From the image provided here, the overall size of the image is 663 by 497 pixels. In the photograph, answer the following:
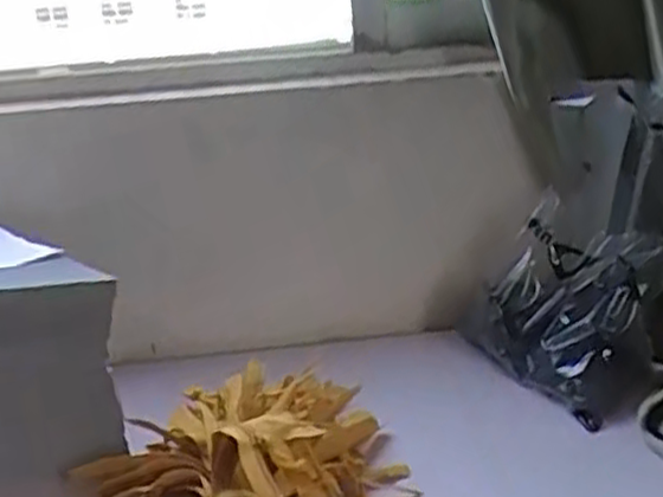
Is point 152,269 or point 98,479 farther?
point 152,269

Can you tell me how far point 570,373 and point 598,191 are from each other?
0.737ft

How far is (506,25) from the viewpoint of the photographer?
0.92 m

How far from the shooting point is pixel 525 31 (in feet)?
3.07

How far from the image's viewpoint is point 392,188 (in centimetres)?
127.3

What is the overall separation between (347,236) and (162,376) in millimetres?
404

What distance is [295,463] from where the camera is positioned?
25.96 inches

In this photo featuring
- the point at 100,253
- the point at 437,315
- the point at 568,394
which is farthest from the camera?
the point at 437,315

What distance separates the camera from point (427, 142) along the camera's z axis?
1233 mm

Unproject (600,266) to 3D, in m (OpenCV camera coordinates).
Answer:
(0.289, 0.020, 0.914)

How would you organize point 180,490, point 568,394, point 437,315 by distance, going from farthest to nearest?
point 437,315, point 568,394, point 180,490

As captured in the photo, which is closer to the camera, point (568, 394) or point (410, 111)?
point (568, 394)

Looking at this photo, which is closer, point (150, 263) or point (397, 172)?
point (150, 263)

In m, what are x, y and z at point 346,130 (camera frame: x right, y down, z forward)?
(0.019, -0.149, 1.090)

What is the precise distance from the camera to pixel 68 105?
1.02m

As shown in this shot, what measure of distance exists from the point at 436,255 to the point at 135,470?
32.53 inches

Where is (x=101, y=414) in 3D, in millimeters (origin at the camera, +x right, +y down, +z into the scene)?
(-219, 158, 826)

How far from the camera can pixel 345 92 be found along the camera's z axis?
3.346 feet

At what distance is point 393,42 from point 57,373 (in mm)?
537

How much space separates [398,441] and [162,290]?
423 millimetres

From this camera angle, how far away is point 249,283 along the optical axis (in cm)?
126.5

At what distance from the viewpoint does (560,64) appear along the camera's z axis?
3.224 ft

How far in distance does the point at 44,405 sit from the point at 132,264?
28.3 cm
